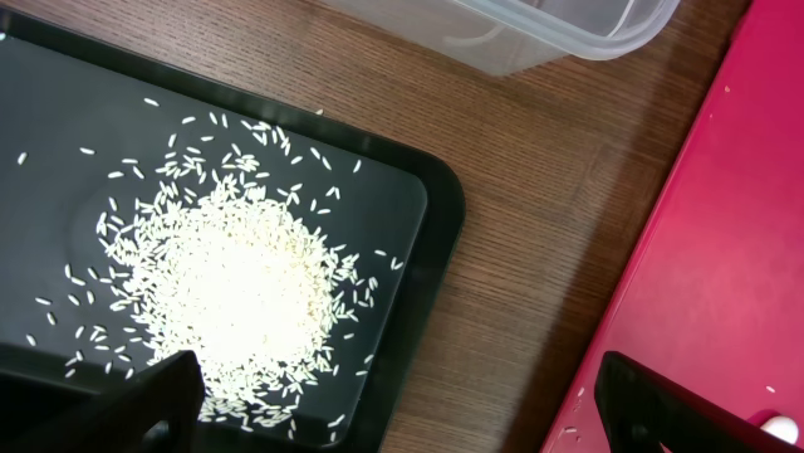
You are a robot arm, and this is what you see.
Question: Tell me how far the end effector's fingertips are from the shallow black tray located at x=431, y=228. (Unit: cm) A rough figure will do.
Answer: Right now, the shallow black tray located at x=431, y=228 is 13 cm from the gripper tips.

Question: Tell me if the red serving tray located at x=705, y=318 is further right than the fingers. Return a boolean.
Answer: true

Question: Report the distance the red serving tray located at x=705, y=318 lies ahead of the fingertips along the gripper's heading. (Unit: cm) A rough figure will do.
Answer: The approach depth from the fingertips to the red serving tray located at x=705, y=318 is about 12 cm.

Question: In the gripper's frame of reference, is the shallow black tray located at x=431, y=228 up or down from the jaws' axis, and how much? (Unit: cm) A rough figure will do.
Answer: The up/down move of the end effector in its own frame that lines it up with the shallow black tray located at x=431, y=228 is 2 cm down.

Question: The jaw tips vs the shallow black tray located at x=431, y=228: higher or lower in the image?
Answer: The jaw tips are lower in the image.

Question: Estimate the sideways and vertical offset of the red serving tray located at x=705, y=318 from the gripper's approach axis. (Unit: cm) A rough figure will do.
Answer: To line the gripper up with the red serving tray located at x=705, y=318 in its own frame, it should move 18 cm right and 8 cm down.

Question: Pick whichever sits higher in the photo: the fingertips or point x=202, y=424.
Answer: In the photo, the fingertips appear higher than point x=202, y=424.

